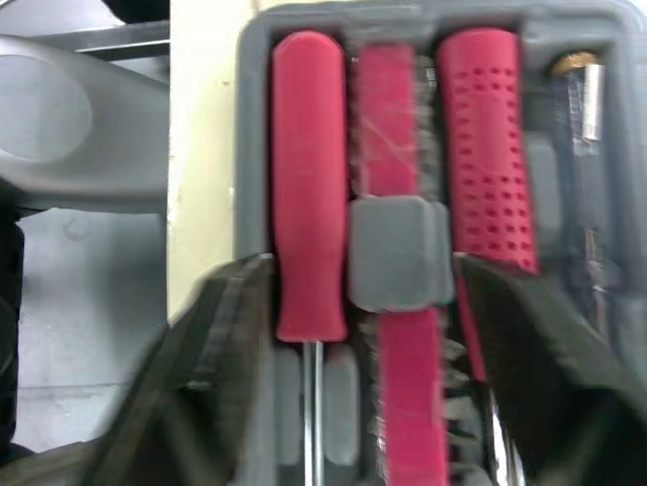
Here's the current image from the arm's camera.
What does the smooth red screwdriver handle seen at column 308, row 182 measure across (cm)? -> Width-wise, the smooth red screwdriver handle seen at column 308, row 182 comes in at 2 centimetres.
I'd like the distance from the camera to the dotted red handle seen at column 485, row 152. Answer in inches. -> From the viewpoint of this photo, the dotted red handle seen at column 485, row 152 is 4 inches away.
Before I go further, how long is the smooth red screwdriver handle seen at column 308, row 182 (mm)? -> The maximum extent of the smooth red screwdriver handle seen at column 308, row 182 is roughly 87 millimetres.
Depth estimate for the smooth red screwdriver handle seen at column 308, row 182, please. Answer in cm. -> From the lens, the smooth red screwdriver handle seen at column 308, row 182 is about 11 centimetres away.
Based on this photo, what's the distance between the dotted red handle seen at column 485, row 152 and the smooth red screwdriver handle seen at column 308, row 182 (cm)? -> A string stretched from the dotted red handle seen at column 485, row 152 to the smooth red screwdriver handle seen at column 308, row 182 would measure 5 centimetres.
